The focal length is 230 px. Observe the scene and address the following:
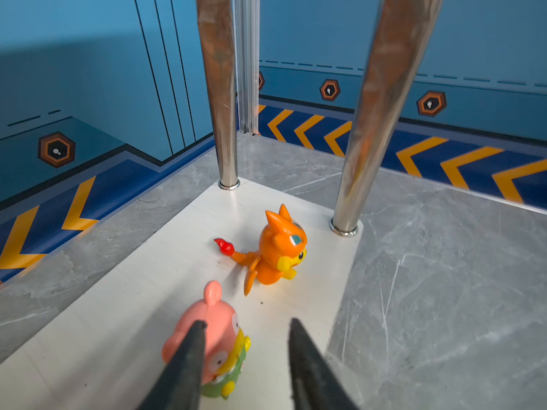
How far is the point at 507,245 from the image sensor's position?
36.2 cm

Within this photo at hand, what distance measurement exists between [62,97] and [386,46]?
0.381 meters

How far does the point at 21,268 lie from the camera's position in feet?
0.956

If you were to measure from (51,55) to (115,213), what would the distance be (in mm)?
223

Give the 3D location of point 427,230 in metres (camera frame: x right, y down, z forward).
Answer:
(0.226, 0.036, 0.374)

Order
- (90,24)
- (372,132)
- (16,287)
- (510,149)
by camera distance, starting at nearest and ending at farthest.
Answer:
(372,132), (16,287), (90,24), (510,149)

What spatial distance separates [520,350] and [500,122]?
0.367 meters

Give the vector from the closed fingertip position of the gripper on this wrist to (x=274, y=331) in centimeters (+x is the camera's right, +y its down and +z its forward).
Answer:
(1.2, 4.3, 8.8)

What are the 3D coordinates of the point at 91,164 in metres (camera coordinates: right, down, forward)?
(-0.293, -0.060, 0.337)

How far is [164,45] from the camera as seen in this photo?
38.8 centimetres

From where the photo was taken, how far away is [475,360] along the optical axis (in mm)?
246

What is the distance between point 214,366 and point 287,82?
1.946ft

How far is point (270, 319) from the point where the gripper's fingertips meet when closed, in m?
0.102

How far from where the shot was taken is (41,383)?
14.2 centimetres

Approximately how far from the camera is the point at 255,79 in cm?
60.0

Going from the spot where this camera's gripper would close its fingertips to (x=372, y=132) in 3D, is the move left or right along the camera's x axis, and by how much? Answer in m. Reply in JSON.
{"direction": "right", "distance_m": 0.092}

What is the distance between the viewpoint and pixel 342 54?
501mm

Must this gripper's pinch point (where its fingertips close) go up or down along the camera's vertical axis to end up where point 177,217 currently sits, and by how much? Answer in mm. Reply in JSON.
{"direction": "up", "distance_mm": 35}

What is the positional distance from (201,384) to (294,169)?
1.438 feet

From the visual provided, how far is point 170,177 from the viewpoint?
447mm

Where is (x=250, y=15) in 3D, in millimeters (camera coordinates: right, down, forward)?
(-56, -406, 516)

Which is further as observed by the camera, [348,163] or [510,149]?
[510,149]

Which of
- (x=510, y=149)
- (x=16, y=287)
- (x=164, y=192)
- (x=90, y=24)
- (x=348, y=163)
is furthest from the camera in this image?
(x=510, y=149)

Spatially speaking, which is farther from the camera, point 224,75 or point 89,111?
point 89,111

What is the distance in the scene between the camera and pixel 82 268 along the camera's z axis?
28.1cm

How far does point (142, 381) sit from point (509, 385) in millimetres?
311

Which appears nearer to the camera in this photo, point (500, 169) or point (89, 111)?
point (89, 111)
